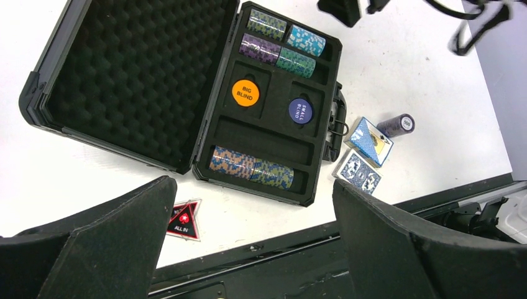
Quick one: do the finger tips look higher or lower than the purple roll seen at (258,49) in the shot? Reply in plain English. In the shot, the finger tips appear lower than the purple roll seen at (258,49).
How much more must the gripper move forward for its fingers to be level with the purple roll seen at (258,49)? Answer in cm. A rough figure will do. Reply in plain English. The forward distance from the fingertips along the gripper's axis to the purple roll seen at (258,49) is 35 cm.
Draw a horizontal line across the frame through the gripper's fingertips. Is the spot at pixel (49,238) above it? No.
